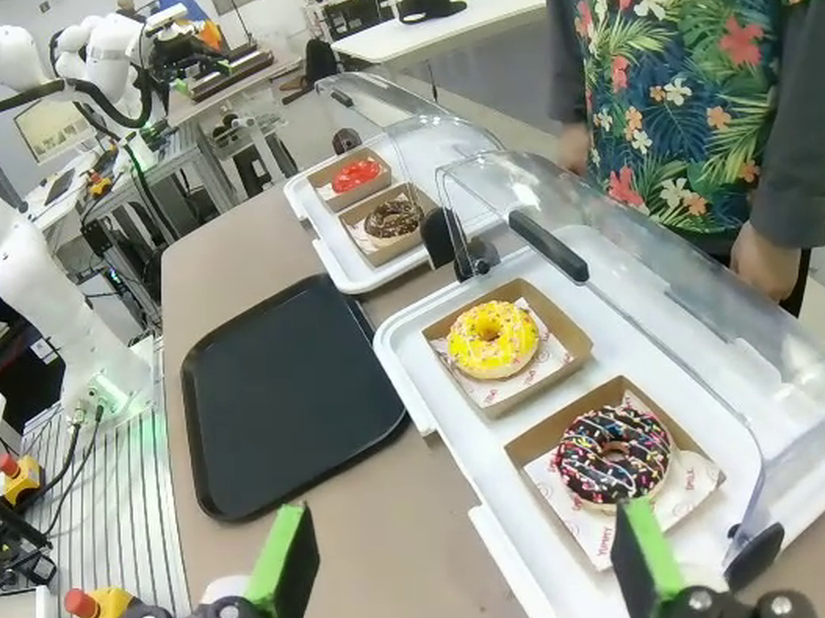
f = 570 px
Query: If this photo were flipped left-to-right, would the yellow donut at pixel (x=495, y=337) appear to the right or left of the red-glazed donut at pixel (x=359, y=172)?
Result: left
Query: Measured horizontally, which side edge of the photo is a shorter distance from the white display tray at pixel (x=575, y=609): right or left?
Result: right
